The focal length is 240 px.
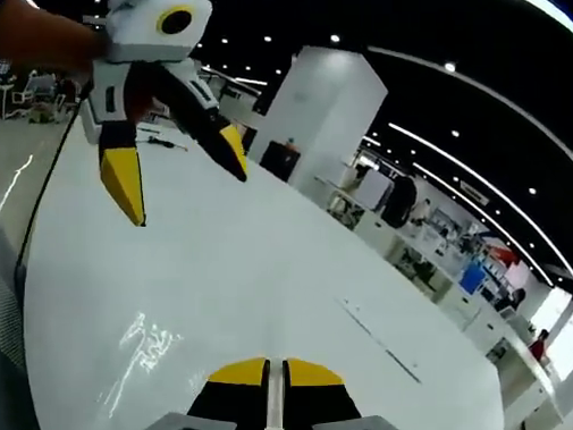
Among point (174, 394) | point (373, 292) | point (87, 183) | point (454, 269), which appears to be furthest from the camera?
point (454, 269)

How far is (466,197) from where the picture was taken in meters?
4.89

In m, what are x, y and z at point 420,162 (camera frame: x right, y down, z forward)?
(3.426, -1.424, 5.421)

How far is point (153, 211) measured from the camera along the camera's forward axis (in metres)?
0.47

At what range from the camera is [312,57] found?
2.85m

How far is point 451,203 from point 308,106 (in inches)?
177.55

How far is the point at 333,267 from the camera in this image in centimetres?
67.3

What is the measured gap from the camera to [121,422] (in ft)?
0.38

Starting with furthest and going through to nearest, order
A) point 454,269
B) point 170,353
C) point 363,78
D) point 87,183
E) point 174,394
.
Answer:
point 363,78 → point 454,269 → point 87,183 → point 170,353 → point 174,394

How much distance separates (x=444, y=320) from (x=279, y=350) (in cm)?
82.8

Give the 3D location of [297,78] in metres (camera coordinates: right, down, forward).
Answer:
(0.176, -1.898, 2.958)

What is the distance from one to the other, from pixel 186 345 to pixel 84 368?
13.3cm

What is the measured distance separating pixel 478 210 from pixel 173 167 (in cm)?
665.3

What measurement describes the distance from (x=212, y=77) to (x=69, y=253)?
6.60m

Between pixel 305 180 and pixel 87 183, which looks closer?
pixel 87 183

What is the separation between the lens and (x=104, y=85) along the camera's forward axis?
0.11 metres

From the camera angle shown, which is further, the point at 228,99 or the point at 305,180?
the point at 228,99

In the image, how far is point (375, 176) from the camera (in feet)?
8.32

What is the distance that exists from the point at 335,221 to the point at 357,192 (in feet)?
5.12

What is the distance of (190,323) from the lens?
0.904 feet

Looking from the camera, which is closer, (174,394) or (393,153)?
(174,394)

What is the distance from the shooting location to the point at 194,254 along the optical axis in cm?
41.6

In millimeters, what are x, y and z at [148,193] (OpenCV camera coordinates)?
(-344, -63, 532)
